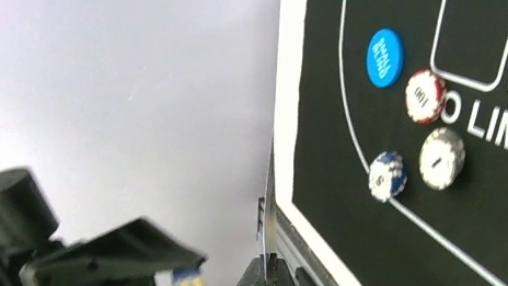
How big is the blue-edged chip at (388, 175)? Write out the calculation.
True size ≈ 4.5 cm
Opposite edges: (388, 151), (388, 201)
Apparent size = 201 - 151 = 50 px
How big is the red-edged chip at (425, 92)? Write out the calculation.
True size ≈ 4.1 cm
Opposite edges: (425, 70), (425, 123)
Apparent size = 123 - 70 = 53 px
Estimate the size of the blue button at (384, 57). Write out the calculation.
True size ≈ 5.0 cm
Opposite edges: (384, 29), (384, 87)
Apparent size = 87 - 29 = 58 px
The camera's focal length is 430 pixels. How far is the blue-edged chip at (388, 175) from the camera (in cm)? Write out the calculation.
Distance from the camera = focal length * true size / apparent size = 430 * 4.5 / 50 = 38.7 cm
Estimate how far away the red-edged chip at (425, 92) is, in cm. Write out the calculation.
Distance from the camera = focal length * true size / apparent size = 430 * 4.1 / 53 = 33.3 cm
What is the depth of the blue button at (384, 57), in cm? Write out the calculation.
Distance from the camera = focal length * true size / apparent size = 430 * 5.0 / 58 = 37.1 cm
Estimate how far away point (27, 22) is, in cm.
54.7
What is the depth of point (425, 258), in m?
0.38
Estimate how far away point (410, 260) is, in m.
0.40
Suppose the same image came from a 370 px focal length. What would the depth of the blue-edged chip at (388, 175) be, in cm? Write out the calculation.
Distance from the camera = focal length * true size / apparent size = 370 * 4.5 / 50 = 33.3 cm
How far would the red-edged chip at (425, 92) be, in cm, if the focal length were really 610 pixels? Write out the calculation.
Distance from the camera = focal length * true size / apparent size = 610 * 4.1 / 53 = 47.2 cm
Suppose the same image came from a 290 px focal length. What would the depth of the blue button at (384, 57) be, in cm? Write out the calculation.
Distance from the camera = focal length * true size / apparent size = 290 * 5.0 / 58 = 25.0 cm
